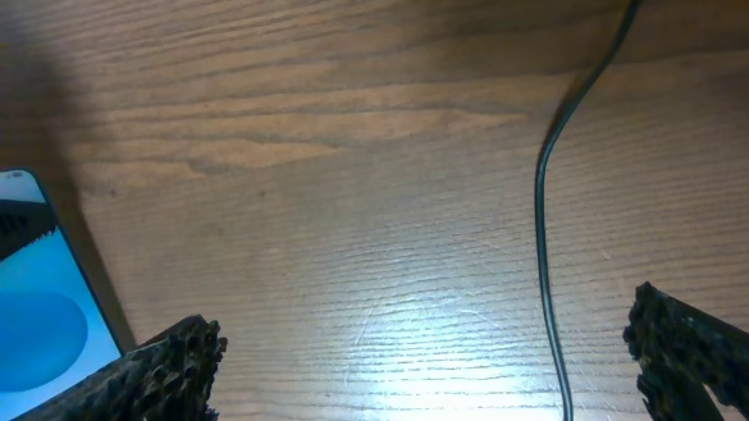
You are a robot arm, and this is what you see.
What is the full left/right, up/down, forward/back move of the jaws toward the phone at (58, 342)? No need to be exact.
left: 21cm, then down: 12cm, then forward: 12cm
